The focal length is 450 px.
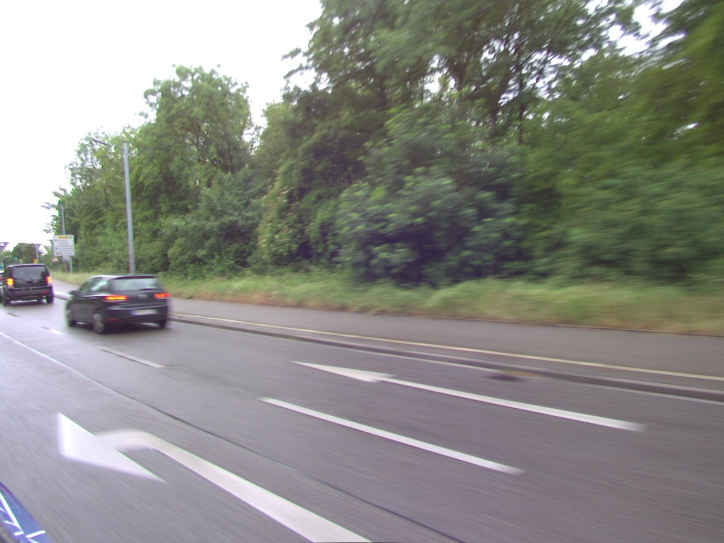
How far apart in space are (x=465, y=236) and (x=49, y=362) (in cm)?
1078

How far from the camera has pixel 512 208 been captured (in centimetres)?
1239

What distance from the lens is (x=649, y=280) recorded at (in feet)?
30.0

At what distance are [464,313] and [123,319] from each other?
7.79m

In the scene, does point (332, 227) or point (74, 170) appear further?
point (74, 170)

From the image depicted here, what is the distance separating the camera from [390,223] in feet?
43.5

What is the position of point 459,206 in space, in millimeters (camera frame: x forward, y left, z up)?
(12809, -2749, 1804)

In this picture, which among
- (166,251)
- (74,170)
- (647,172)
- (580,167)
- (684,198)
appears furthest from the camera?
(74,170)

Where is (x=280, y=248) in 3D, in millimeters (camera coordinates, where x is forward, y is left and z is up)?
(20270, 3675, 1017)

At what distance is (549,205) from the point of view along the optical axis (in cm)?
1327

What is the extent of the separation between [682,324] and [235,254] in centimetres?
1974

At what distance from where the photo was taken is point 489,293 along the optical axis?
34.8 feet

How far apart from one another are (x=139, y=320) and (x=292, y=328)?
350 centimetres

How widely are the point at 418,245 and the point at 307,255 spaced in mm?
10237

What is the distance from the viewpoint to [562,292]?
969 cm

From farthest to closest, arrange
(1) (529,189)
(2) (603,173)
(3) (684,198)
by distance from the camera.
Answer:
(1) (529,189) > (2) (603,173) > (3) (684,198)

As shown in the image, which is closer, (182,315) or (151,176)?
(182,315)

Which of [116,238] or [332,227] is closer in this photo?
[332,227]

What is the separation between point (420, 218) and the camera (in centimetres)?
1251

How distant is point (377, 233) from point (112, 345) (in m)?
7.33

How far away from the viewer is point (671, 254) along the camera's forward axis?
343 inches

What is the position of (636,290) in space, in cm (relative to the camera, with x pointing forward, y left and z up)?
(919, -555, -38)

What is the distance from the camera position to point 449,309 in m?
10.9
